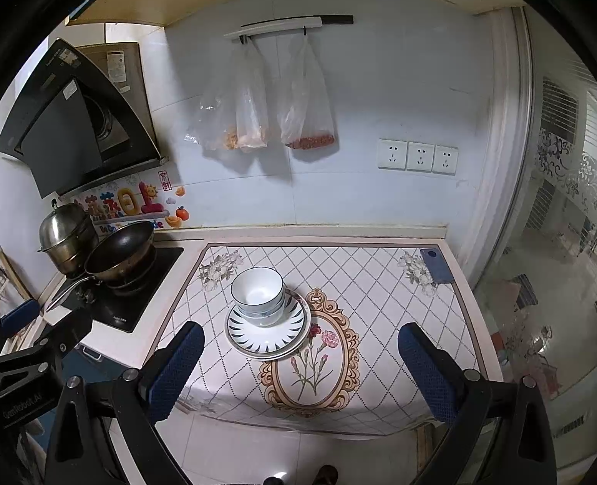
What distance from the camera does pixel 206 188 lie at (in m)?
0.757

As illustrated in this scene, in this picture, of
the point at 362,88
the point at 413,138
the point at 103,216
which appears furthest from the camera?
the point at 103,216

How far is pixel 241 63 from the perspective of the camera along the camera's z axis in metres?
0.467

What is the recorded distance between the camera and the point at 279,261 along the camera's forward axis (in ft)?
2.437

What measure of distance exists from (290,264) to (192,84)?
2.103ft

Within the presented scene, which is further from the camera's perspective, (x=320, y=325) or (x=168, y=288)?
(x=168, y=288)

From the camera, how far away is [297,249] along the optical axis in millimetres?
779

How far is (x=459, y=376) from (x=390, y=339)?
1.587ft

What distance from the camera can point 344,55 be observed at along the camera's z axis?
46.4 centimetres

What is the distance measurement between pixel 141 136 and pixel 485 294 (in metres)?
1.257

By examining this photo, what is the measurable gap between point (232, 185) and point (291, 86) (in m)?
0.373

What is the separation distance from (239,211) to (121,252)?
0.511 m

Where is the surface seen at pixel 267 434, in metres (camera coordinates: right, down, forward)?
(-0.156, 0.936, 0.874)

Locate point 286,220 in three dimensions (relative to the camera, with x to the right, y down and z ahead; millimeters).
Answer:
(-40, -75, 813)

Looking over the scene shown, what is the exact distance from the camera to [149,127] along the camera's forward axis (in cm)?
59.6

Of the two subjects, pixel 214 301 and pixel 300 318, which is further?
pixel 214 301

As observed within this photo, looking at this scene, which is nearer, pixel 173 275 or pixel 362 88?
pixel 362 88

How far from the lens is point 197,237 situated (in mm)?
871

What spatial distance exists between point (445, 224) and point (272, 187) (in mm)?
626

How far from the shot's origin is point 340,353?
47.4 cm

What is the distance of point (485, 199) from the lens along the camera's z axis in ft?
1.749

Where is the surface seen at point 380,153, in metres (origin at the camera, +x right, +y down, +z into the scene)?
(0.237, -0.262, 0.630)

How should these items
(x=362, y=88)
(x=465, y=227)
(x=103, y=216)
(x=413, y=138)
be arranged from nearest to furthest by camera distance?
(x=362, y=88)
(x=413, y=138)
(x=465, y=227)
(x=103, y=216)
